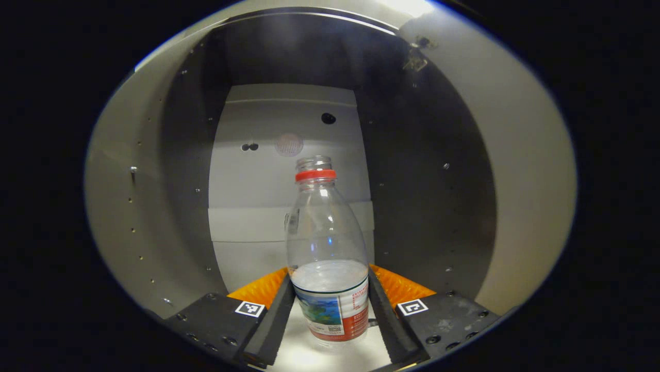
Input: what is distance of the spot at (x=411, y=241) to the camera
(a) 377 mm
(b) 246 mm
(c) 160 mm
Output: (b) 246 mm
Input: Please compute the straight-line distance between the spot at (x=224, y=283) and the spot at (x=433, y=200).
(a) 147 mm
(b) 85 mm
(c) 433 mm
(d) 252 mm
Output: (c) 433 mm
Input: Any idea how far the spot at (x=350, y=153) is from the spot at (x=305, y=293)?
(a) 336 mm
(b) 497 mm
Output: (a) 336 mm
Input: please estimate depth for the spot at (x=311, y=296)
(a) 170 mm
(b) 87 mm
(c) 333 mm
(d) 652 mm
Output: (b) 87 mm
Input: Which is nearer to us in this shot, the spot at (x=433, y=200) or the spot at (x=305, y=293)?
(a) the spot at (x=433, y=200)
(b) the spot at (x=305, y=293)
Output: (b) the spot at (x=305, y=293)
